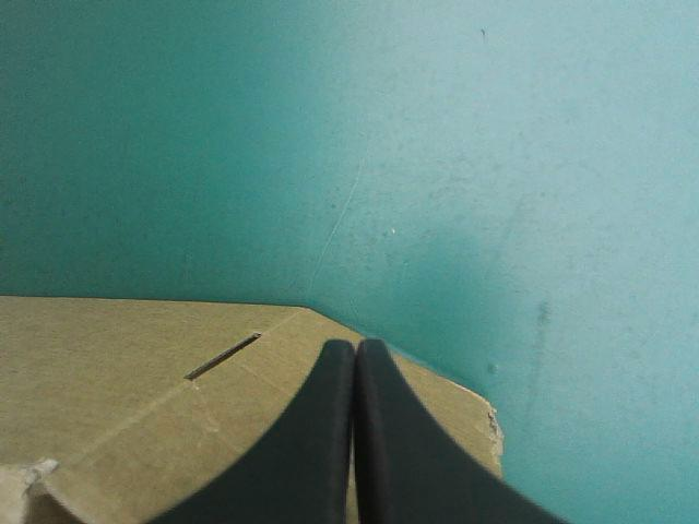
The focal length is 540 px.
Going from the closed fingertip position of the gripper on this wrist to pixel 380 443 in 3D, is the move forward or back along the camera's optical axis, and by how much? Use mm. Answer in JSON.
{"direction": "back", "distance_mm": 43}

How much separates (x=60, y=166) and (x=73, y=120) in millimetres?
28

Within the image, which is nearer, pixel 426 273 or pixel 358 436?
pixel 358 436

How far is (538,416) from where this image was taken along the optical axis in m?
0.269

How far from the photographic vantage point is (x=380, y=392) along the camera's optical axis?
94 mm

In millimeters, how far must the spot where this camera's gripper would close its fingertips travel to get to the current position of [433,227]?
169

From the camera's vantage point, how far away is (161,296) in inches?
12.02

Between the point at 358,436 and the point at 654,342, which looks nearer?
the point at 358,436

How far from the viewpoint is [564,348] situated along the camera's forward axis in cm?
26.8

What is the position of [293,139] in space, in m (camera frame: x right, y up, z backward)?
(-0.030, 0.053, -0.295)

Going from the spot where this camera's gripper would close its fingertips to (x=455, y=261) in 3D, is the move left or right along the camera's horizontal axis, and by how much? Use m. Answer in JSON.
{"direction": "right", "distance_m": 0.054}

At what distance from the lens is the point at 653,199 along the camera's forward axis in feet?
0.863

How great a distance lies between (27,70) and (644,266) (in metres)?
0.353

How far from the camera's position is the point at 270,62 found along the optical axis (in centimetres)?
29.7

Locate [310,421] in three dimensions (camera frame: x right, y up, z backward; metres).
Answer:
(-0.006, -0.029, -0.084)

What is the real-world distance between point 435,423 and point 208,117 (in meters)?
0.254

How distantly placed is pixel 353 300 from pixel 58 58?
0.726 feet

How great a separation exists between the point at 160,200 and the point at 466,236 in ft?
0.561

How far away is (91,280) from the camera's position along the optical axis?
0.312 metres

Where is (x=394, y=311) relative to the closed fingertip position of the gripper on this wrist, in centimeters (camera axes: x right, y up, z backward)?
(2.3, -0.7, -16.2)

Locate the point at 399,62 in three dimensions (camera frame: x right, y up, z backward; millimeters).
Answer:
(27, 92, -286)

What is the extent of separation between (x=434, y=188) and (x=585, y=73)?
0.304 ft

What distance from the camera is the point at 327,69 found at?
0.960ft

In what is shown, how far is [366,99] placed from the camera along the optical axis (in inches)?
11.36
